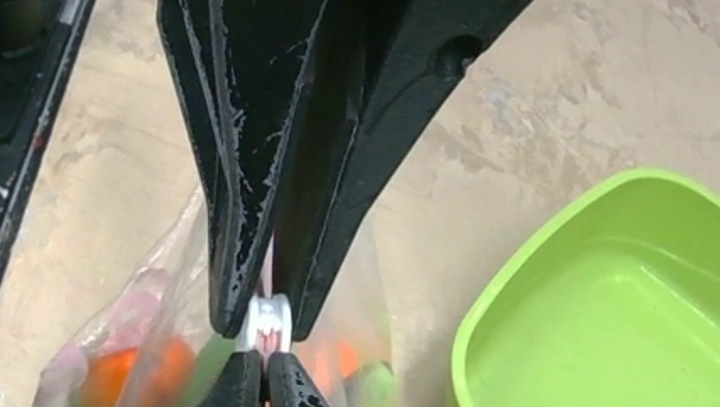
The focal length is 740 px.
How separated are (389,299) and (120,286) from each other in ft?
0.61

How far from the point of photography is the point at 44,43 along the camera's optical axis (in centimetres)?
55.1

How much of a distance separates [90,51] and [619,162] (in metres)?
0.46

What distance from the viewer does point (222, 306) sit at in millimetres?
154

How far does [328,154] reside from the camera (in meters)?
0.13

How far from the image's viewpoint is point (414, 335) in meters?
0.52

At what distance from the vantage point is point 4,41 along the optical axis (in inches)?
20.39

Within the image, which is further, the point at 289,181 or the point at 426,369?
the point at 426,369

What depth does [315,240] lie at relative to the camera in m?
0.14

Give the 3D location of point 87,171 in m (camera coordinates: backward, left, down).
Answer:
(-0.515, 0.199, -0.023)

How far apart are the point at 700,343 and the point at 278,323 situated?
1.648 feet

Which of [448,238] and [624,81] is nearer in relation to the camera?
[448,238]

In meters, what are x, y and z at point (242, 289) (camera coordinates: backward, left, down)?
(-0.151, 0.025, 0.018)

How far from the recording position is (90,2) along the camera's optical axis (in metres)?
0.60

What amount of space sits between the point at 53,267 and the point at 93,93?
15.3 centimetres

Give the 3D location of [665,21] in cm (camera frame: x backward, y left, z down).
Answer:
(-79.1, -31.2, -18.9)

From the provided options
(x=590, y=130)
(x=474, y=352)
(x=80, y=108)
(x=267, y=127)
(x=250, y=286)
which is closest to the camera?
(x=267, y=127)

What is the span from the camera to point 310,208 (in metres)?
0.14

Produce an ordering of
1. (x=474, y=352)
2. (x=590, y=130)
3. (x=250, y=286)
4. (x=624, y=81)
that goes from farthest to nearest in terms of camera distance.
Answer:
(x=624, y=81)
(x=590, y=130)
(x=474, y=352)
(x=250, y=286)

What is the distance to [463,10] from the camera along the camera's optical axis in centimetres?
11.2

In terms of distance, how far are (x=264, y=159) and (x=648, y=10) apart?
75.9cm

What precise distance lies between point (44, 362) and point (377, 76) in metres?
0.39

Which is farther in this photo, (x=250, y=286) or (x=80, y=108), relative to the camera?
(x=80, y=108)
